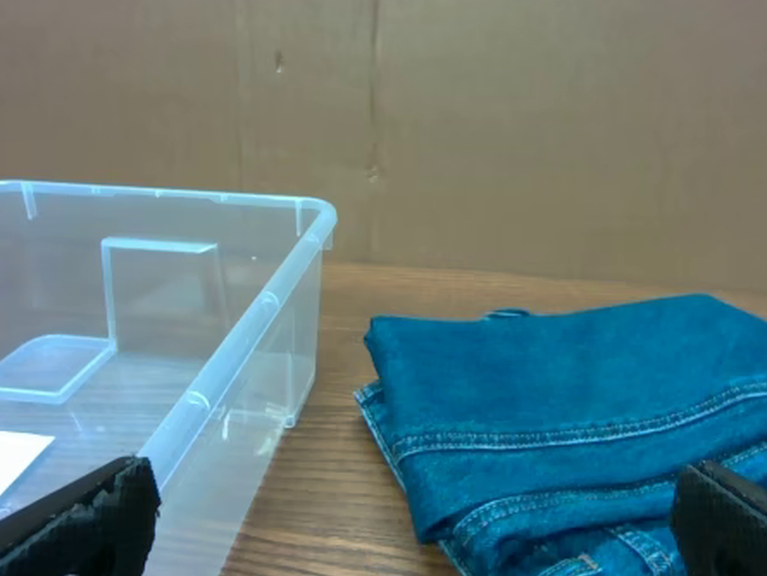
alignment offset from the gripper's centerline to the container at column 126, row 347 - left 236 mm, down 163 mm
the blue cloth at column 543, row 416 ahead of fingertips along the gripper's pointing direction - 191 mm
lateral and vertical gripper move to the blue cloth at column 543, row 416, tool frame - right 74 mm, down 132 mm
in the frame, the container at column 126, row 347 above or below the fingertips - above
